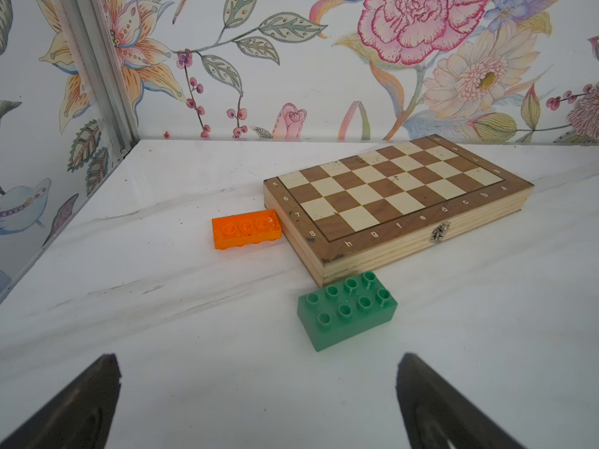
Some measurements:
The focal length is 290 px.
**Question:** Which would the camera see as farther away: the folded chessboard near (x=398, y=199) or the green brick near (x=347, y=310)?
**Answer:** The folded chessboard.

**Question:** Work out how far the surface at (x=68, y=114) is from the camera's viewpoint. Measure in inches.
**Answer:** Roughly 13 in.

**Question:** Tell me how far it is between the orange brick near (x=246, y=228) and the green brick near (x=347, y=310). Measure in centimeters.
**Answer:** Roughly 12 cm.

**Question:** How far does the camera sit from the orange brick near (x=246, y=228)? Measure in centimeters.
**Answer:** Roughly 27 cm.

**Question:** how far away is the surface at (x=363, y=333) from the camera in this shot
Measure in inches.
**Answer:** Roughly 9 in.

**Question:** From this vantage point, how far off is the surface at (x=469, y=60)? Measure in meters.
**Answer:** Roughly 0.43 m.

